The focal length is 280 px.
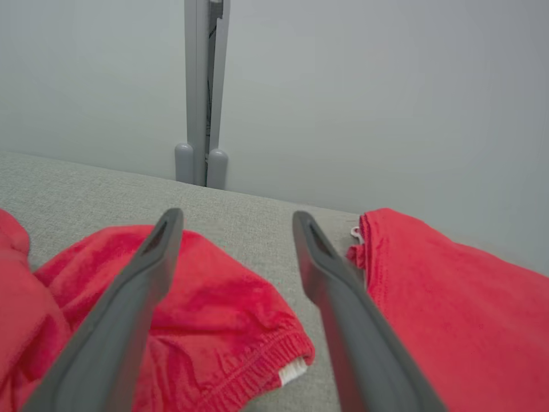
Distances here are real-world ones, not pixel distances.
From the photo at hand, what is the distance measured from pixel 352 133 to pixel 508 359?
1.307ft

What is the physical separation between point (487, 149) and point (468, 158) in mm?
32

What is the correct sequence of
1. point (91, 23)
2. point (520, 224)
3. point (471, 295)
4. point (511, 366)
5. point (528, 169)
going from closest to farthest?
1. point (511, 366)
2. point (471, 295)
3. point (91, 23)
4. point (528, 169)
5. point (520, 224)

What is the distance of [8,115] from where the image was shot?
19.77 inches

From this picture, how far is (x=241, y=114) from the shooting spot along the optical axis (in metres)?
0.498

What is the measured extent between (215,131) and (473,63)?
42.2 cm

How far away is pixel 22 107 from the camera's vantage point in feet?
1.613

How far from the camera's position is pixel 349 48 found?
425 millimetres

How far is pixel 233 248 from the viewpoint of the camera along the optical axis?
0.237 metres

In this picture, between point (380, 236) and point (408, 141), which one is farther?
point (408, 141)

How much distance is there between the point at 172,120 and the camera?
0.508 metres

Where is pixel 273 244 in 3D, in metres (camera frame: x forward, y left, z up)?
(0.254, 0.002, -0.033)

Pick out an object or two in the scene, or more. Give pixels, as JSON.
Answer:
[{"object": "small white tag", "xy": [290, 372]}, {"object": "garment", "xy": [219, 297]}]

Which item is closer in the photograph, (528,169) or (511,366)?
(511,366)

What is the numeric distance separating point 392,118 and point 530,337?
1.233 feet

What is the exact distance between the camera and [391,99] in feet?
1.560

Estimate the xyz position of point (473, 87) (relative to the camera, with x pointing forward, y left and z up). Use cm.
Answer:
(45.9, -30.7, 18.5)

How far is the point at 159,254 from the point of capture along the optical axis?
7.7cm
